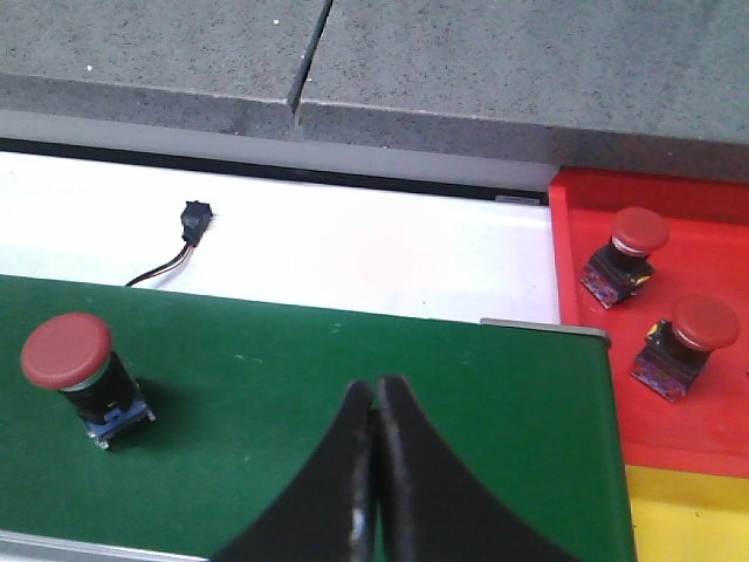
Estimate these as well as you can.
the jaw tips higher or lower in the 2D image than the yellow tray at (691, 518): higher
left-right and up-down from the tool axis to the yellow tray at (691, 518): 19.0 cm right, 19.5 cm down
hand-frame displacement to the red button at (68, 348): 13.5 cm left, 5.0 cm down, 12.4 cm forward
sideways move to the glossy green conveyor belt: 7.7 cm left
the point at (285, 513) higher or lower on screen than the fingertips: lower
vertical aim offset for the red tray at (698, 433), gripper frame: 16.6 cm down
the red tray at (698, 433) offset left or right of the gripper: 21.1 cm right
